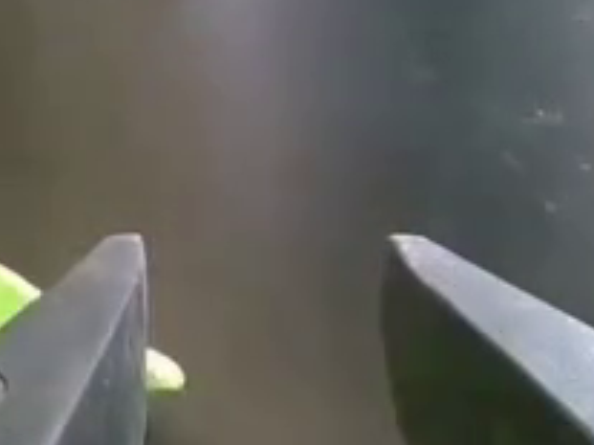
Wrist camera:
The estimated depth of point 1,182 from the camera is 25.8 centimetres.
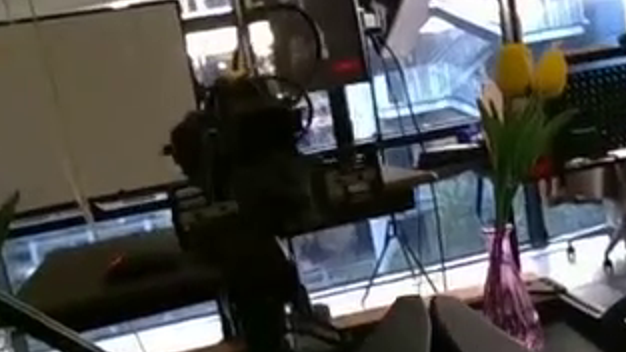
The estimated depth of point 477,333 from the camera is 8.5 centimetres.
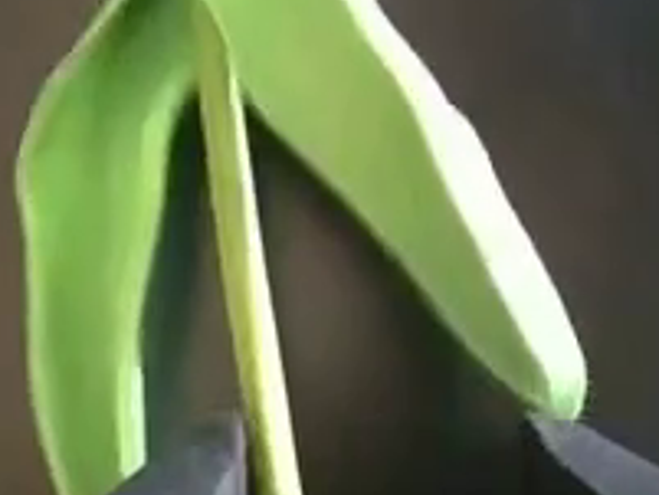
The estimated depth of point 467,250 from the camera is 10.0 centimetres.
